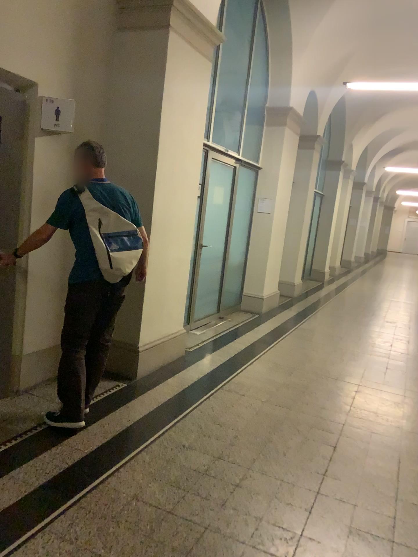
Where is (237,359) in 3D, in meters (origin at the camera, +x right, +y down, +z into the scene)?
(0.29, 0.87, 4.66)

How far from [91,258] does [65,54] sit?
152cm

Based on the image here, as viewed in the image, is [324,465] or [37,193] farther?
[37,193]

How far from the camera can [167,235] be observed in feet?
13.5

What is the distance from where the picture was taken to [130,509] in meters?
2.21

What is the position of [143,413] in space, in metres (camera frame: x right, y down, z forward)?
(-0.45, 0.98, 3.22)

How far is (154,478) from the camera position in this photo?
2.48 meters

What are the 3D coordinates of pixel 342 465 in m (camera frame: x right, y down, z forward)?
(0.82, 1.18, 2.83)

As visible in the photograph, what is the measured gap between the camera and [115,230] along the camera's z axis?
9.63ft

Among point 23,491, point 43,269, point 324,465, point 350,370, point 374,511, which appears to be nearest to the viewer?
point 23,491

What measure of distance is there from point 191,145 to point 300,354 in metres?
2.46

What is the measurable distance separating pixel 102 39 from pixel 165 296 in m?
2.18

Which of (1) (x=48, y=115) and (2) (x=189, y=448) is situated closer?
(2) (x=189, y=448)

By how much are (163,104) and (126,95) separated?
0.30 metres

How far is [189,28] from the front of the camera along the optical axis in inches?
149

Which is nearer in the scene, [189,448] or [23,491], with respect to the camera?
[23,491]

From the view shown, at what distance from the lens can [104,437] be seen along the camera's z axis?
2.82m

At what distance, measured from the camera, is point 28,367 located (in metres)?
3.44

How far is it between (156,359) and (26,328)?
1.38m

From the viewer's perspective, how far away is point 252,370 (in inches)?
173

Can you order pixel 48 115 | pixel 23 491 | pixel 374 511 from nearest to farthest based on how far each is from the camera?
pixel 23 491, pixel 374 511, pixel 48 115

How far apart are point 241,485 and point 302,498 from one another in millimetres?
327

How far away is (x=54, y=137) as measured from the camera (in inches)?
129
